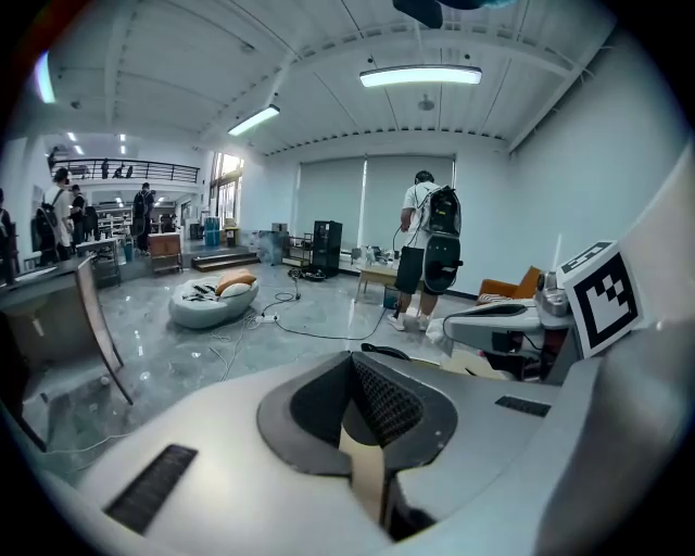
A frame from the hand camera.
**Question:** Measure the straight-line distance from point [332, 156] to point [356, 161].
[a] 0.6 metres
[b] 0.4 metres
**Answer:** a

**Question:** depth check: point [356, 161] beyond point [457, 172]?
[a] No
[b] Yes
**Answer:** b

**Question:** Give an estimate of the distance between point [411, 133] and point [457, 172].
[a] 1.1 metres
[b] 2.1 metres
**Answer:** a

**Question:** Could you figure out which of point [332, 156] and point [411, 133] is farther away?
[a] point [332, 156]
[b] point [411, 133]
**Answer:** a

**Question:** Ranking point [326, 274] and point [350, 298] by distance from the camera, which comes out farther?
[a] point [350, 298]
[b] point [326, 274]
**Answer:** b

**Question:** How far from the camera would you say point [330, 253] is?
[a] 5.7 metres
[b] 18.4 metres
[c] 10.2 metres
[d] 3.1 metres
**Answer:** d

